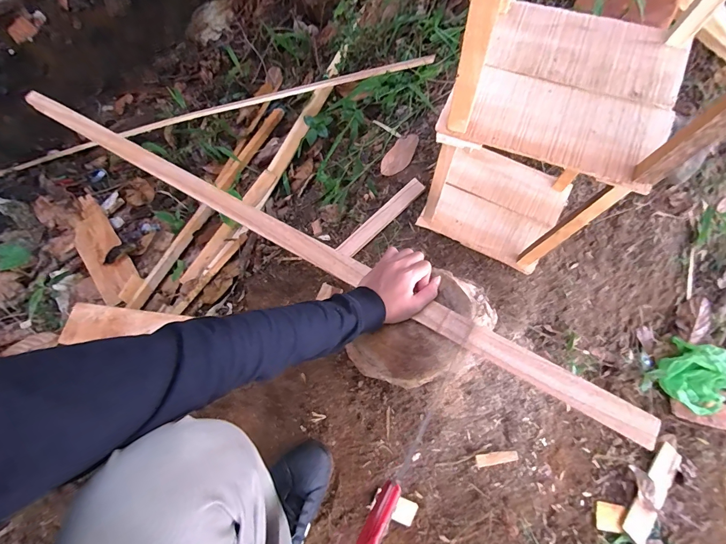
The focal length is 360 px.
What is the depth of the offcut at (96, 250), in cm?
97.6
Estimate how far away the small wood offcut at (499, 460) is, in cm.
63.3
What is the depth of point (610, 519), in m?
0.694
